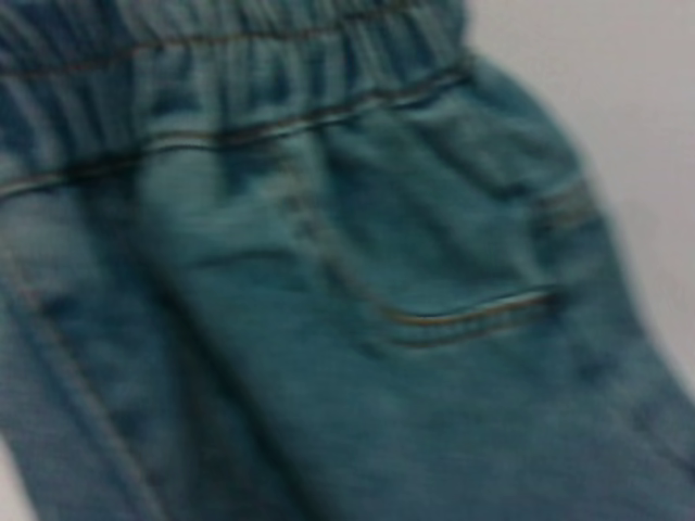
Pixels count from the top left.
1. Give the depth of the surface at column 634, row 195 relative to the camera. [cm] Tell me briefly.
Looks like 31.6 centimeters.
2. what is distance of the surface at column 599, row 174 to the camera
[cm] Tell me briefly.
I'd say 32.3 centimeters.
3. What's the depth of the surface at column 619, row 178 in this frame? [cm] Tell me briefly.
Roughly 31.8 centimeters.
4. Need depth of the surface at column 675, row 206 from the camera. [cm] Tell me briefly.
I'd estimate 30.6 centimeters.
5. What's the straight distance from the surface at column 675, row 206 over to the surface at column 560, row 102? [cm] Tell me briefly.
Estimated: 7.3 centimeters.
